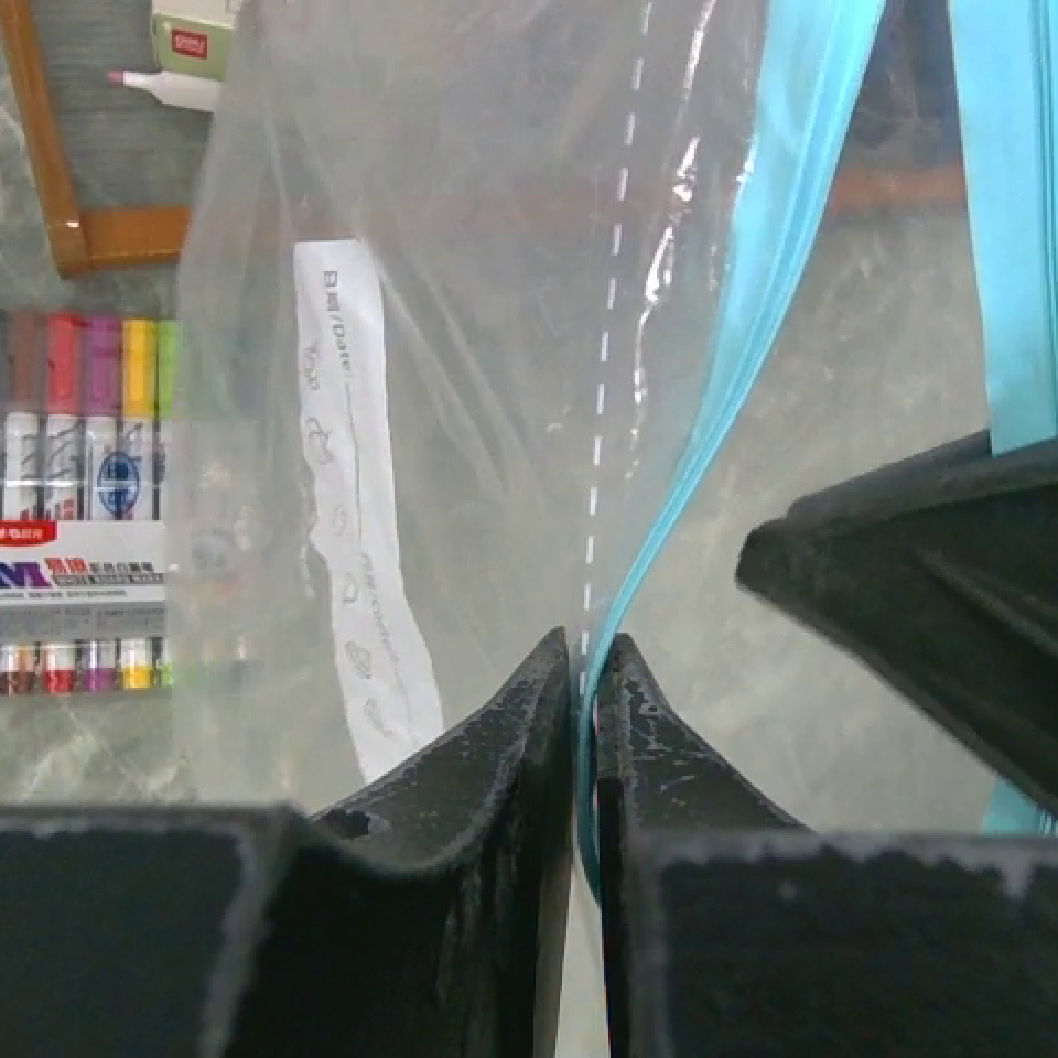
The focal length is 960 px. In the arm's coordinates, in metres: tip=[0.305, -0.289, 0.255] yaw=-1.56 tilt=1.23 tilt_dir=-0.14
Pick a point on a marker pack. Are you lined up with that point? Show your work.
Marker pack: at (62, 578)
Going straight down, the gripper lands at: (372, 755)
Gap right in the picture ≈ -0.110 m
Gap up in the picture ≈ 0.054 m
Picture right, in the arm's axes = (cos(yaw), sin(yaw)) = (cos(-1.56), sin(-1.56)) = (0.011, -1.000)
Picture up, in the arm's axes = (-sin(yaw), cos(yaw)) = (1.000, 0.011)
Move = gap right * picture right + gap up * picture up = -0.110 * (0.011, -1.000) + 0.054 * (1.000, 0.011) = (0.053, 0.111) m
New position = tip + move = (0.305, -0.289) + (0.053, 0.111) = (0.358, -0.178) m
Length of the move = sqrt(0.053^2 + 0.111^2) = 0.123 m
Lined up (within 0.02 m)? 0.123 >= 0.02, so no
